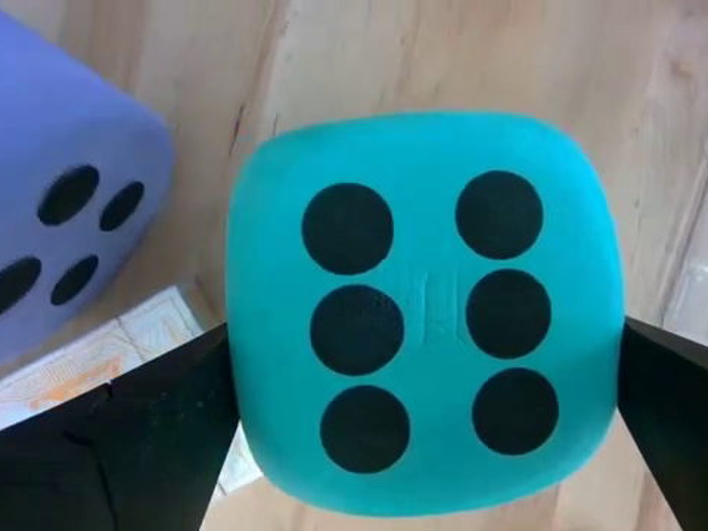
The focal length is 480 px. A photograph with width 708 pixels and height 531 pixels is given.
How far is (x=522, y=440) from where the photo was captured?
0.095 metres

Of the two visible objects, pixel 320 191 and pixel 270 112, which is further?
pixel 270 112

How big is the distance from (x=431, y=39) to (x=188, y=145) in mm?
88

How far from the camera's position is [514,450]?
0.095m

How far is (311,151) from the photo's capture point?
0.313ft

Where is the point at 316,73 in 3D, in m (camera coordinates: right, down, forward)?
(-0.012, -0.064, 0.161)

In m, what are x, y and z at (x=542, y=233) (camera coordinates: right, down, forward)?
(0.038, -0.006, 0.093)

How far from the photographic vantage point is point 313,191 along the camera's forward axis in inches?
3.71

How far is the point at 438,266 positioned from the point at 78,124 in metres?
0.074

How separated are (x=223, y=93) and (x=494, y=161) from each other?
0.104m

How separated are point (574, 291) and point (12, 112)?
0.106 meters

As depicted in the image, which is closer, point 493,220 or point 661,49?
point 493,220

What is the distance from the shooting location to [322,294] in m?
0.095

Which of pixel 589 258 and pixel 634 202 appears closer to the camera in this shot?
pixel 589 258

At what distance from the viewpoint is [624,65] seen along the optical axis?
6.26 inches

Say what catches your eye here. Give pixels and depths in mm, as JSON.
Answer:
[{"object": "teal die", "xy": [421, 301], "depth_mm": 94}]

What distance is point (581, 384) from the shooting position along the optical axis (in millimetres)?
94

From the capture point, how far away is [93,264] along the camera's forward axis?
13.5 centimetres
